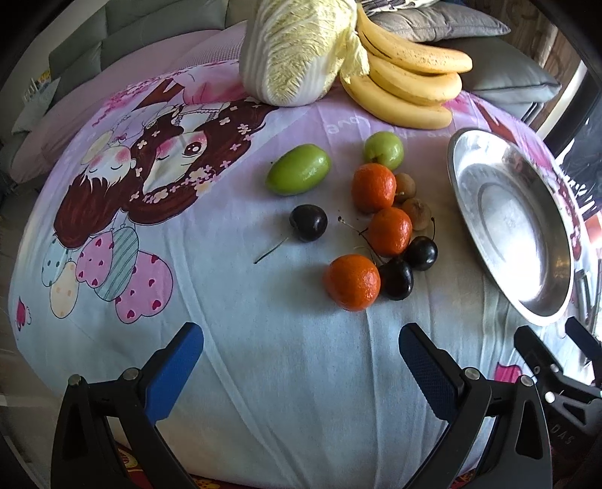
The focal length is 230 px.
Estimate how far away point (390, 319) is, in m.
0.147
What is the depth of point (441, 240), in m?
0.168
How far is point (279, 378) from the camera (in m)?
0.134
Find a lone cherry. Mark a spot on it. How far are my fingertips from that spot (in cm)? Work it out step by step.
Where the fingertips would meet: pixel (299, 318), depth: about 13.1 cm
Lone cherry: pixel (308, 223), depth: about 15.7 cm
Ahead = object depth - fingertip depth = 15.7 - 13.1 = 2.6 cm
Right of the fingertips: about 0.6 cm
Down from the fingertips: about -5.9 cm
Distance = sqrt(ahead^2 + right^2 + down^2) = sqrt(2.6^2 + 0.6^2 + (-5.9)^2) = 6.5 cm
